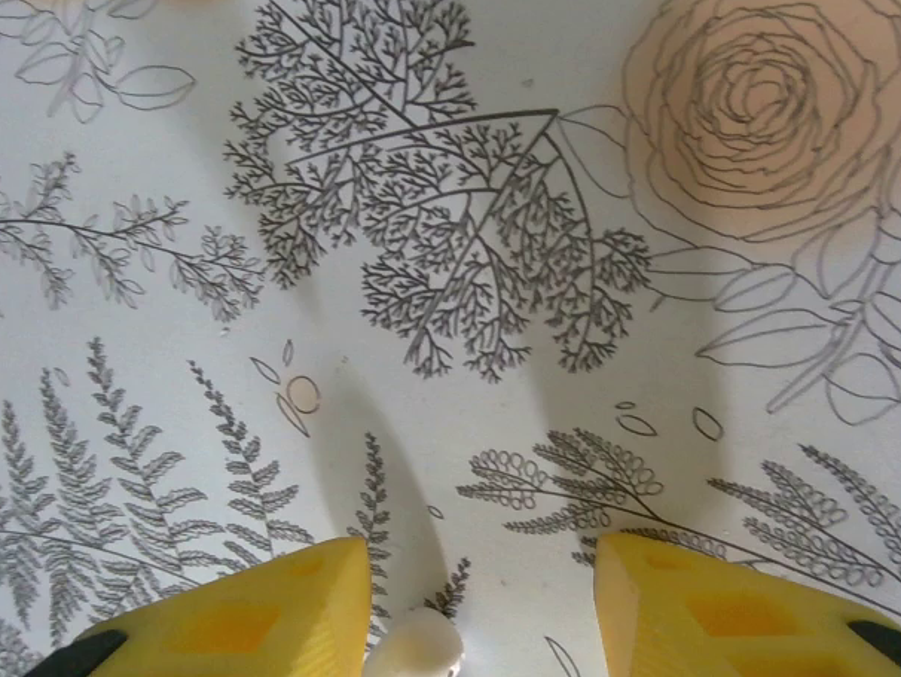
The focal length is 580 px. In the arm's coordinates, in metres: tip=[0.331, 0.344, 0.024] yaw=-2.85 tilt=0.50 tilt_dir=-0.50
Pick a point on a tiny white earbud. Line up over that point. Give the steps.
Tiny white earbud: pixel (414, 664)
Going straight down, the gripper lands at: (500, 542)
Offset right in the picture ≈ -0.015 m
Offset up in the picture ≈ -0.022 m
Picture right, in the arm's axes = (cos(yaw), sin(yaw)) = (cos(-2.85), sin(-2.85)) = (-0.958, -0.287)
Picture up, in the arm's axes = (-sin(yaw), cos(yaw)) = (0.287, -0.958)
Move = offset right * picture right + offset up * picture up = -0.015 * (-0.958, -0.287) + (-0.022) * (0.287, -0.958) = (0.008, 0.025) m
Target = tip + move = (0.331, 0.344) + (0.008, 0.025) = (0.339, 0.369) m
Length of the move = sqrt(0.008^2 + 0.025^2) = 0.026 m
Lined up before the move (within 0.02 m)? 0.026 >= 0.02, so no
